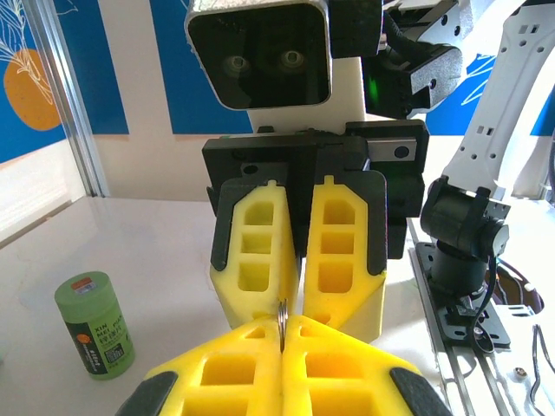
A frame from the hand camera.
<question>Estimate depth: the green cylinder at (85, 299).</question>
<answer>approximately 31.7 cm</answer>
<question>I'd like the real length of the green cylinder at (85, 299), please.</question>
<answer>approximately 11.4 cm</answer>
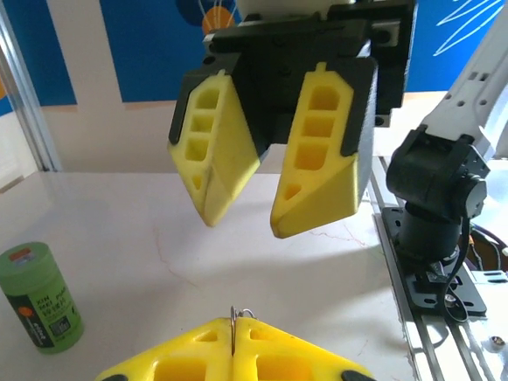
<question>Estimate depth: the green cylinder at (27, 273).</question>
<answer>approximately 30.0 cm</answer>
